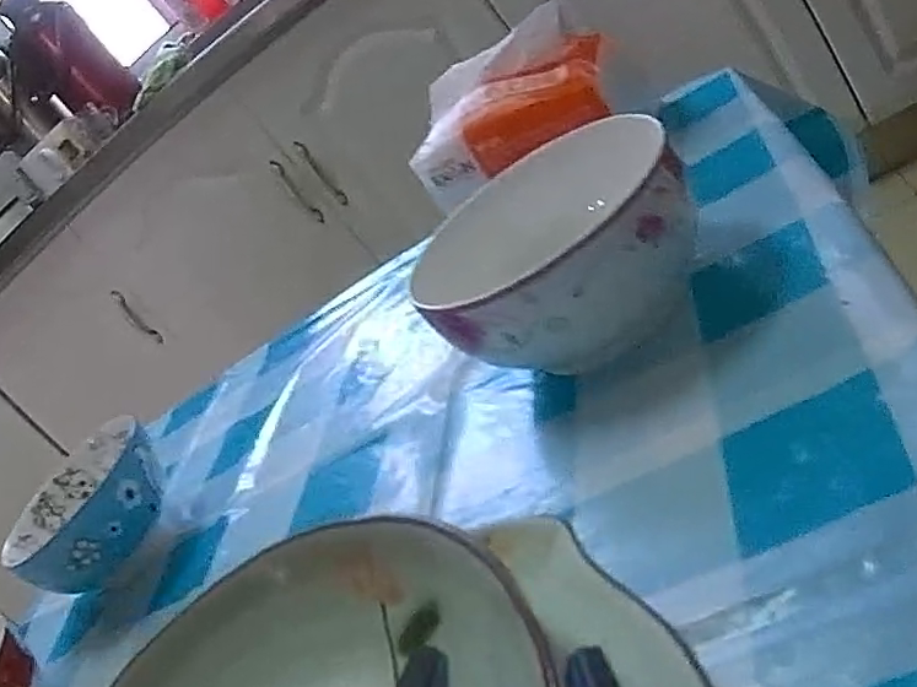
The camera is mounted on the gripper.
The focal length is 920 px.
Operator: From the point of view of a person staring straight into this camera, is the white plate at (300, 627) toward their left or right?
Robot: right
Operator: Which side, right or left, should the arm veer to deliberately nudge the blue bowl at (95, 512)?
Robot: left
